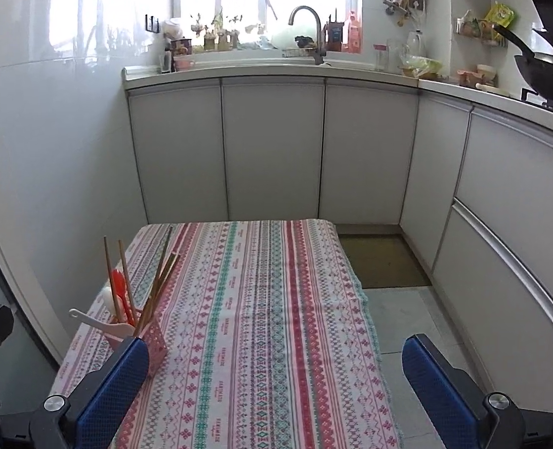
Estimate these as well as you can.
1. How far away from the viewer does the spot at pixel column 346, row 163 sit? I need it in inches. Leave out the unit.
50.1
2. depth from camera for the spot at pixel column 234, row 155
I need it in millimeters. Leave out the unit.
1252
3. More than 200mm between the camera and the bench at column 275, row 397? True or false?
true
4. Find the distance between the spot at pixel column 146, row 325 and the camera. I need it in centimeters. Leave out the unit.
43.4
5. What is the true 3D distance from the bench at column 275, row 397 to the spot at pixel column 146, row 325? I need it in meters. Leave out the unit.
0.238
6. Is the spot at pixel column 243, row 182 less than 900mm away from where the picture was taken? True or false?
false
